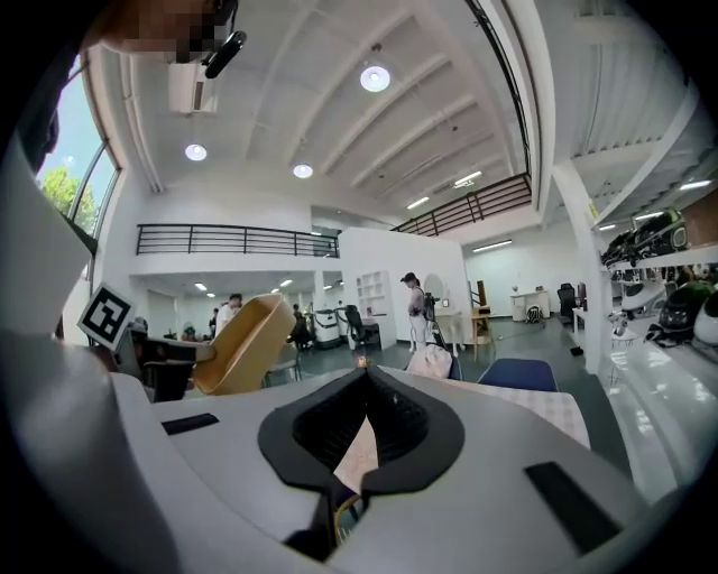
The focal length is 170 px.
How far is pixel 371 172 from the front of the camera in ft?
17.55

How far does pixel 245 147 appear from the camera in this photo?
3360 mm

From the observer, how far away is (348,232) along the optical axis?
16.561ft

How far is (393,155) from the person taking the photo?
4713 millimetres

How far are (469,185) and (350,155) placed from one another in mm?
4571

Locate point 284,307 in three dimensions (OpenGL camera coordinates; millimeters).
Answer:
(-115, -32, -223)

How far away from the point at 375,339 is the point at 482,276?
11.743ft

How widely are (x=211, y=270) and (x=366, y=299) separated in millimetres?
4041

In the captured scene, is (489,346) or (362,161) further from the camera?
(362,161)

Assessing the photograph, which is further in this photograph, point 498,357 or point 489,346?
point 489,346

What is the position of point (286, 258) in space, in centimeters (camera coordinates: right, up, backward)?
(-224.8, 75.0, -447.8)

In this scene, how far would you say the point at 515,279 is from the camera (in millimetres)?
3719

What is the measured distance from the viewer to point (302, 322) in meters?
4.21

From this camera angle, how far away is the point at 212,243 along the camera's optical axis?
3.34 meters

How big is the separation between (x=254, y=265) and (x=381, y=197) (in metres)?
5.58

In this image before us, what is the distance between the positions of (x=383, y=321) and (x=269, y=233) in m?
3.90

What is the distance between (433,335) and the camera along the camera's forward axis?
89.41 inches

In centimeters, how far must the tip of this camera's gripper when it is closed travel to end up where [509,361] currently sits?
96.5

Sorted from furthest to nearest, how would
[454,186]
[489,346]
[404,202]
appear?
[404,202] → [454,186] → [489,346]

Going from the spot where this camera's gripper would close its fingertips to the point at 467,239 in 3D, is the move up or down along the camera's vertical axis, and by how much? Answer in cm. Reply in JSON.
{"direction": "up", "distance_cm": 125.4}

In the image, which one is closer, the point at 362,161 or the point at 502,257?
the point at 502,257

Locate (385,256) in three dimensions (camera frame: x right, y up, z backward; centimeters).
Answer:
(46.6, 71.0, -411.1)

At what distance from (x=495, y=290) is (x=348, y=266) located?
4.37 metres

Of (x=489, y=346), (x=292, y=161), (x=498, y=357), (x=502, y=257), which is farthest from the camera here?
(x=292, y=161)

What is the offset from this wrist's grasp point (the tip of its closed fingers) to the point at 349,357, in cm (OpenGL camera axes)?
(-35.5, -148.6, -332.5)

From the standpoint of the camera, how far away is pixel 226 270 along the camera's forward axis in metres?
3.47

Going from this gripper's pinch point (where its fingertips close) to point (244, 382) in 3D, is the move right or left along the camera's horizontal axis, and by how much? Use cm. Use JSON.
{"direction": "left", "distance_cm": 13.2}
